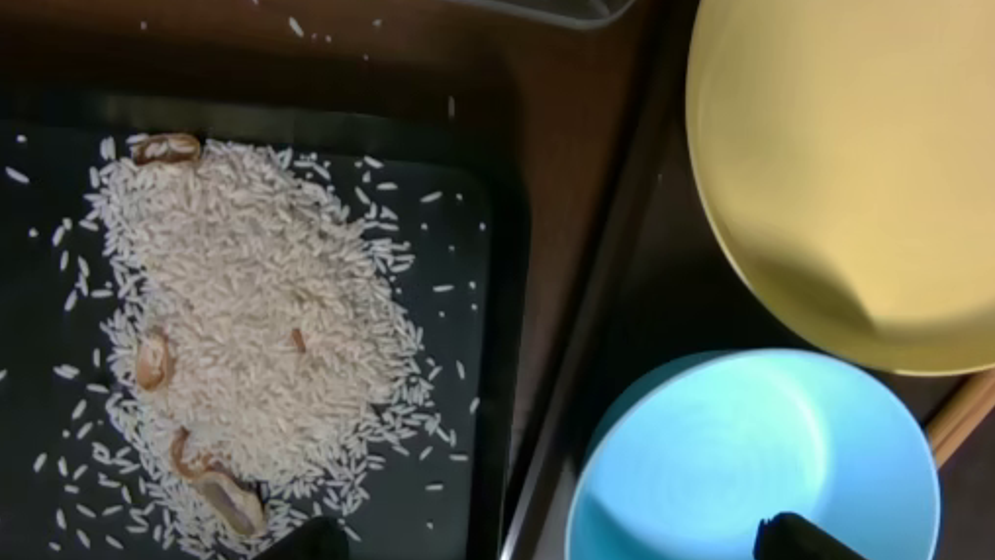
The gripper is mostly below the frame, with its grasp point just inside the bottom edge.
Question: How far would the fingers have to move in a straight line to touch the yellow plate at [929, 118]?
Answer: 20.9 centimetres

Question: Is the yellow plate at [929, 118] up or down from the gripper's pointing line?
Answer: up

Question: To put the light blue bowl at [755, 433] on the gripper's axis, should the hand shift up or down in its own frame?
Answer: down

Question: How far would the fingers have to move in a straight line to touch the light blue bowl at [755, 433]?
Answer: 16.0 centimetres

